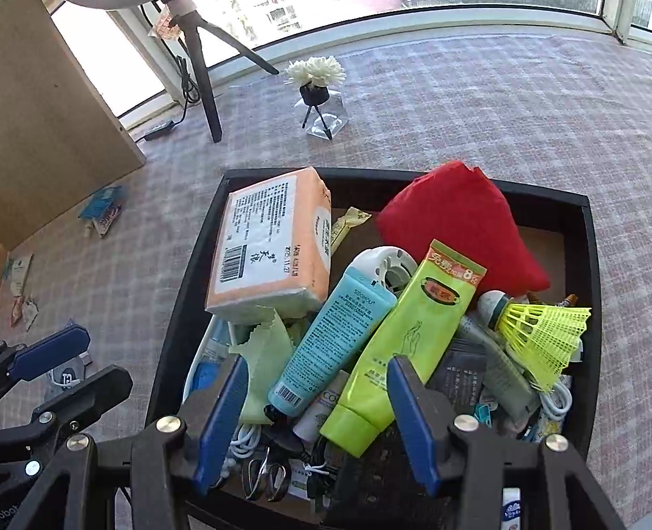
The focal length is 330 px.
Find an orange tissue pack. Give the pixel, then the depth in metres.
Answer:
(273, 252), 0.222 metres

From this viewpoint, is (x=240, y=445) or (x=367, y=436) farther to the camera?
(x=240, y=445)

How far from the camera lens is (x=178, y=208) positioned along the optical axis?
0.393 meters

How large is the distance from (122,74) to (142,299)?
1.432 ft

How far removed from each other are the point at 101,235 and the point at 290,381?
1.371ft

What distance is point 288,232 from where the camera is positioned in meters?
0.226

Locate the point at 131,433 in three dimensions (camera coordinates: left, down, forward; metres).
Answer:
(0.219, 0.188, 0.284)

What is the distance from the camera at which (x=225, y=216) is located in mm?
270

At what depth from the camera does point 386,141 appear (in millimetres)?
350

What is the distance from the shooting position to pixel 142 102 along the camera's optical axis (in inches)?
20.36

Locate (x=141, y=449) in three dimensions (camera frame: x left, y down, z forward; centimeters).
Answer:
(4.4, 4.4, 6.0)

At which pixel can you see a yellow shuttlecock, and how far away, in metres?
(544, 337), 0.165 metres

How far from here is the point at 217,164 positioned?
0.406 meters

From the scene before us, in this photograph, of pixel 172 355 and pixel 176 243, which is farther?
pixel 176 243

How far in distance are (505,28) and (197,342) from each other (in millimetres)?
675

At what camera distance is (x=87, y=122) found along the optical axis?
1.222 ft

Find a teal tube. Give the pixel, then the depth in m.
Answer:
[334, 342], 0.203 m

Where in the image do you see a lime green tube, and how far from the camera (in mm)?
(403, 342), 190 mm

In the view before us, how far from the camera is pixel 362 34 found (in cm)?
44.4

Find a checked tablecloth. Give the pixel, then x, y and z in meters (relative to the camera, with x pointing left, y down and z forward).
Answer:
(581, 135), at (-0.319, -0.164, 0.289)

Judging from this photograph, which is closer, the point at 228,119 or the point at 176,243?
the point at 176,243

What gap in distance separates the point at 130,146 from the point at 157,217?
15.4 cm
